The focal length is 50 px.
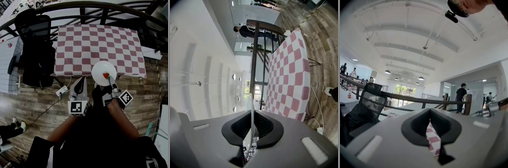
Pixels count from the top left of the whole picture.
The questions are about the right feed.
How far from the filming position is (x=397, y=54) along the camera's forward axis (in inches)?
133.30

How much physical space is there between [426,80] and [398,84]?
323.1cm

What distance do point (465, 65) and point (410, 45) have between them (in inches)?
123.59

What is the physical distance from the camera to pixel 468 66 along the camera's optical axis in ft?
4.600

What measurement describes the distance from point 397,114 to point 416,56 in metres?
3.712

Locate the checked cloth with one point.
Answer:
(433, 141)

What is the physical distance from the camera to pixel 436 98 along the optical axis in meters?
2.481

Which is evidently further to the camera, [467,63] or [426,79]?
[426,79]

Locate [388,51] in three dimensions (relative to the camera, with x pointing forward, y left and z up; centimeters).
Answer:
(297.8, 272.2, 245.8)

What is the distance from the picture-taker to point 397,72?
17.205ft

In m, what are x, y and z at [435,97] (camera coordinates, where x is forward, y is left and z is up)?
(2.472, -0.580, -0.709)

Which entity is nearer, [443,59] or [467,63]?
[467,63]

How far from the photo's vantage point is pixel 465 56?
5.073 ft

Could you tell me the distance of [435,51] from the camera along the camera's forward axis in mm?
2674

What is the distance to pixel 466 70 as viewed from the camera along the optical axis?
4.936 ft

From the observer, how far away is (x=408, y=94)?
5.303m

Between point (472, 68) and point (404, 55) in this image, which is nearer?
point (472, 68)

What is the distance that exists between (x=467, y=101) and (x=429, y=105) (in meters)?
1.637
